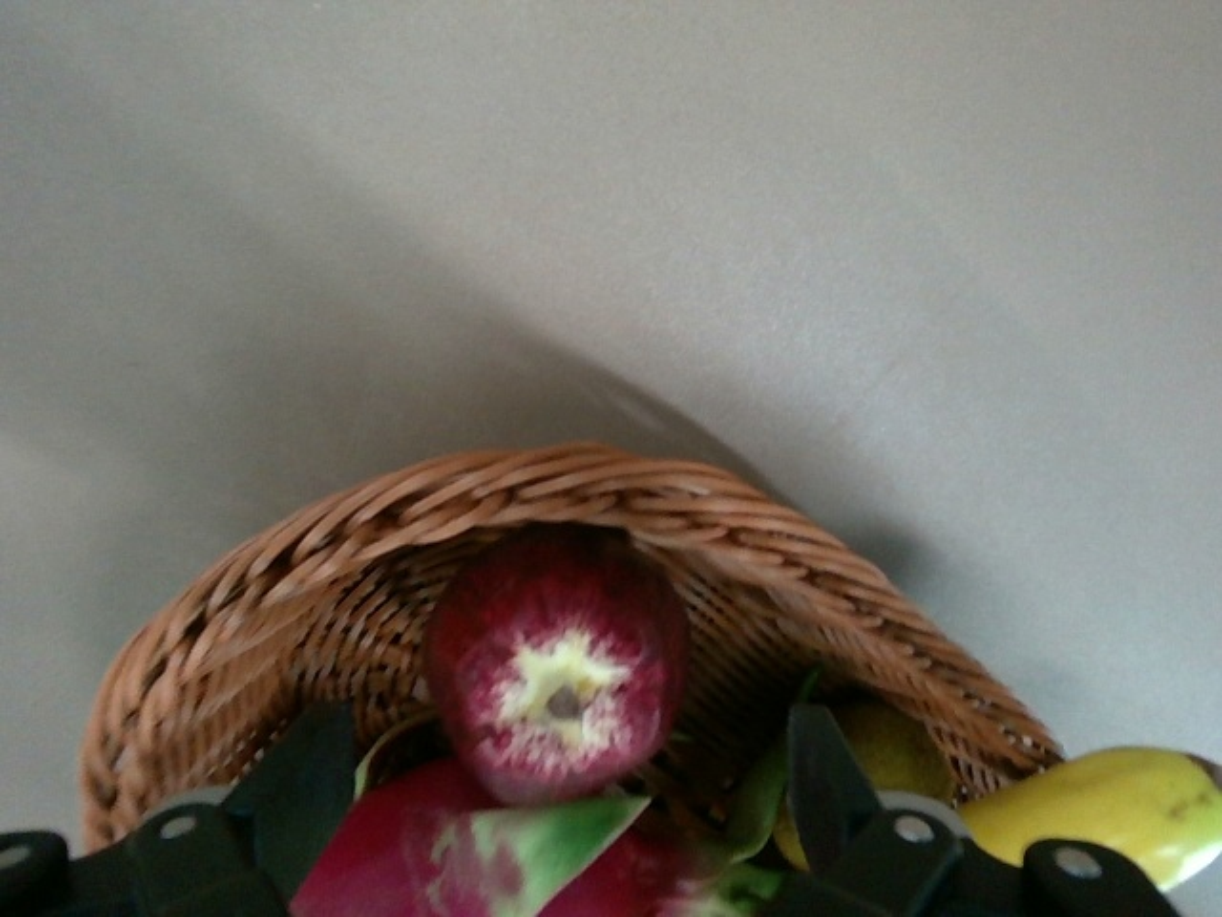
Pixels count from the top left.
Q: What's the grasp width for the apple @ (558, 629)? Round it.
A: 6 centimetres.
